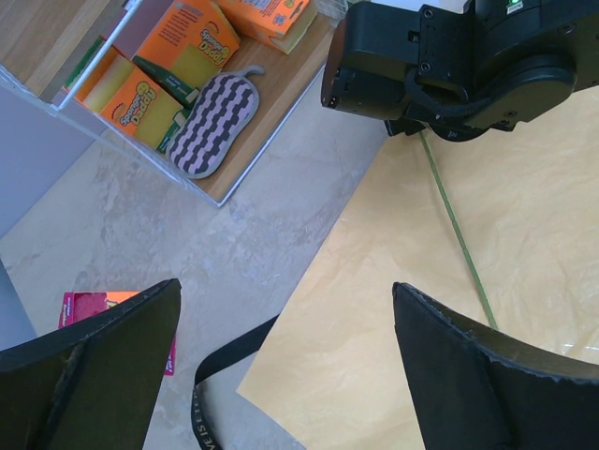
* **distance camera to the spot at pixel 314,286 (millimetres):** 420
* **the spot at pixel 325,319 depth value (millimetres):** 407
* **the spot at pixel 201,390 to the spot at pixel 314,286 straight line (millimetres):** 186
